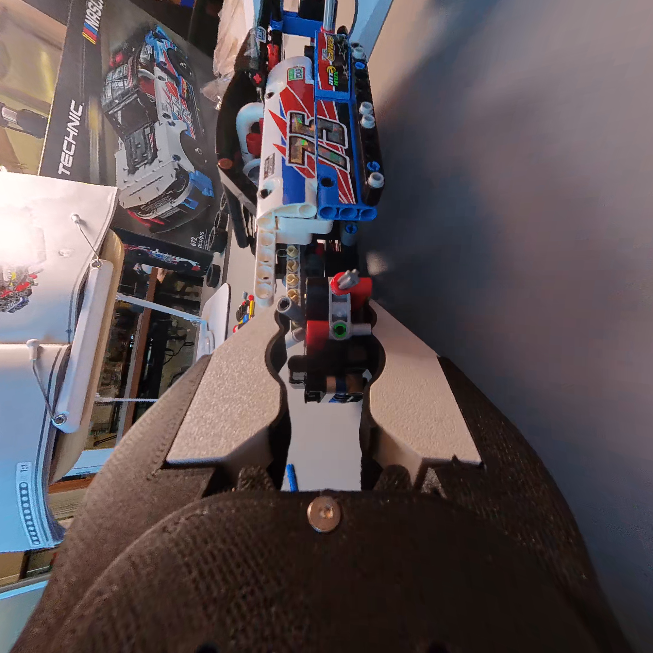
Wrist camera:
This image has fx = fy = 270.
<question>Report the depth value at pixel column 311, row 394. I need it in centimetres.</question>
<answer>roughly 11.4 cm</answer>
<question>At what distance from the camera does pixel column 353, row 235 appear? I need it in centimetres.</question>
<answer>roughly 11.7 cm</answer>
<question>distance pixel column 353, row 235 and pixel column 437, row 259
I need it in centimetres.</question>
<answer>roughly 5.4 cm</answer>
<question>What distance is pixel column 213, row 83 from the camera at? I need it in centimetres.</question>
<answer>roughly 46.2 cm</answer>
<question>Could you estimate how far pixel column 437, row 259 is from the camera? I need it in centimetres.</question>
<answer>roughly 14.4 cm</answer>
<question>how far is it pixel column 213, row 83 to pixel column 83, row 342
I need it in centimetres.</question>
<answer>roughly 46.1 cm</answer>
<question>Straight-line distance, pixel column 114, row 286 to pixel column 268, row 350? I need it in centimetres.</question>
<answer>roughly 39.0 cm</answer>
<question>Depth to pixel column 268, row 350, please. I need it in centimetres.</question>
<answer>roughly 9.6 cm</answer>
